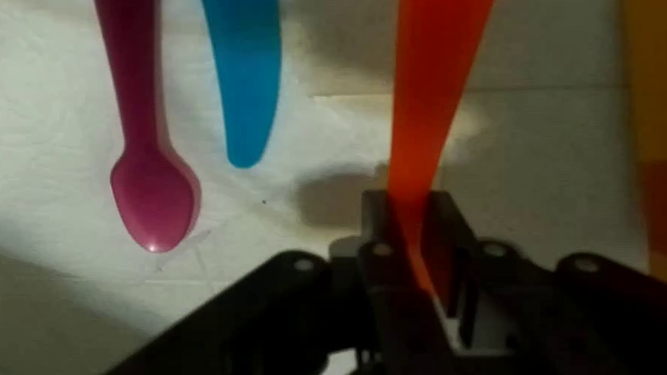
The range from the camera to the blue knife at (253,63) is 0.176 m.
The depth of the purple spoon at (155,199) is 0.212 m.
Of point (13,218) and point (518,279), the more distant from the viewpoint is point (13,218).
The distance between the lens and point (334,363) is 0.311 m.
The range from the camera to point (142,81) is 0.180 m.
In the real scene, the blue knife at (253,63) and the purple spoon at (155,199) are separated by 0.072 m, point to point.
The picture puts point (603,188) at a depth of 0.202 m.
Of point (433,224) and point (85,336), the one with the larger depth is point (85,336).
